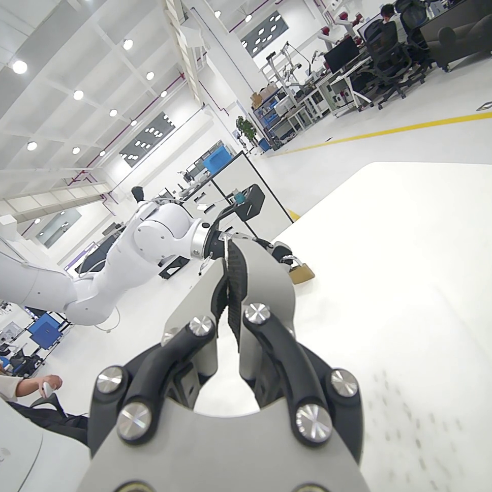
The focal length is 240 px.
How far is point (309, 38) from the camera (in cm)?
562.7
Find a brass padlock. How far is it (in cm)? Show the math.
Position in the image: (301, 273)
Edges: (291, 255), (305, 281)
Apparent size = √((305 - 291)² + (281 - 255)²) = 30 px
Real size ≈ 5.5 cm
Depth = focal length × real size / apparent size = 240 × 5.5 / 30 = 44.0 cm
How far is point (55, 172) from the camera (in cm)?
572.8
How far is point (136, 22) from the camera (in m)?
3.93
